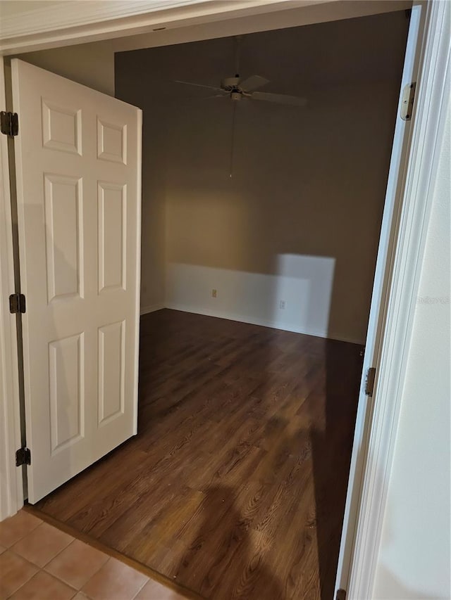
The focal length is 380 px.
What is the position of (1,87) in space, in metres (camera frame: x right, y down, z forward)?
(-0.90, -0.85, 1.54)

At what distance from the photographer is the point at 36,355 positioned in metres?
1.80

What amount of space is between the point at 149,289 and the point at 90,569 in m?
4.41

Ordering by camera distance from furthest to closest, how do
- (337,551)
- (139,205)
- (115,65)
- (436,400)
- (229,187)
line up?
(229,187), (115,65), (139,205), (337,551), (436,400)

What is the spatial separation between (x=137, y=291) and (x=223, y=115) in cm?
387

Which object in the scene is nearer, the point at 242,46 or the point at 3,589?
the point at 3,589

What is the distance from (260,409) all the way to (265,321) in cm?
251

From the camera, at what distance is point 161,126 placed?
5469 millimetres

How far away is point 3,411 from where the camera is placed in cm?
177

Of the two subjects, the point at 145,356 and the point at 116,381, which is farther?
the point at 145,356

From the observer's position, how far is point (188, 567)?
167cm

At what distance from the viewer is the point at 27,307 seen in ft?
5.67

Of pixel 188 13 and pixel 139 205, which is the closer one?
pixel 188 13

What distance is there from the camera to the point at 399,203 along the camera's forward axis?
102 centimetres

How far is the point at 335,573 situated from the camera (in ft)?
5.52

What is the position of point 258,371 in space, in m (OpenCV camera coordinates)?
(0.34, 0.73, 3.87)

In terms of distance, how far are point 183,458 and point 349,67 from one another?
4.00 m

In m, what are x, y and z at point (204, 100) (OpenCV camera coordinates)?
(-0.30, -2.76, 5.31)

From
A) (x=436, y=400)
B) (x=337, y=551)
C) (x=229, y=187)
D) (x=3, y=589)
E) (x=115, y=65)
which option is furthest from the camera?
(x=229, y=187)

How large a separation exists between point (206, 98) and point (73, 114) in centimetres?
263

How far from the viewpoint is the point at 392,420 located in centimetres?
108

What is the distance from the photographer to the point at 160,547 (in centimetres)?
176

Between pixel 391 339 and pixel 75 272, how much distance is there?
4.92 ft
